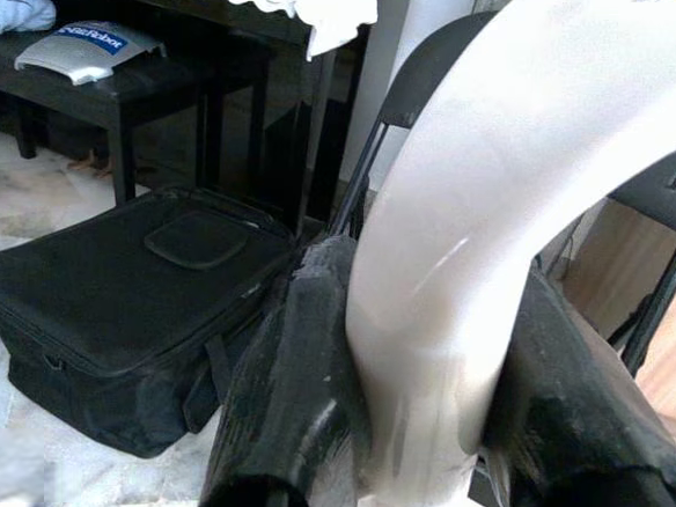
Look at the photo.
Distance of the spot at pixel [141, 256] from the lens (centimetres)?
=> The spot at pixel [141, 256] lies at roughly 84.2 cm from the camera.
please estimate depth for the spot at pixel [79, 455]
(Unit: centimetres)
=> In camera coordinates, the spot at pixel [79, 455] has a depth of 77.0 cm.
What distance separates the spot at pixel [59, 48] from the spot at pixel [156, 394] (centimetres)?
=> Going straight from the spot at pixel [59, 48] to the spot at pixel [156, 394] covers 66.6 cm.
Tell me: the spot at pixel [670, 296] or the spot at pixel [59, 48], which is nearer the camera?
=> The spot at pixel [670, 296] and the spot at pixel [59, 48] differ in depth, and the closer of them is the spot at pixel [670, 296].
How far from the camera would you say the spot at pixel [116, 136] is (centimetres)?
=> From the lens, the spot at pixel [116, 136] is about 91.7 cm away.
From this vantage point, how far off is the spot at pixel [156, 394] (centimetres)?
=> Judging by eye, the spot at pixel [156, 394] is 70.5 cm from the camera.
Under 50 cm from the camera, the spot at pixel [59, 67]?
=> no
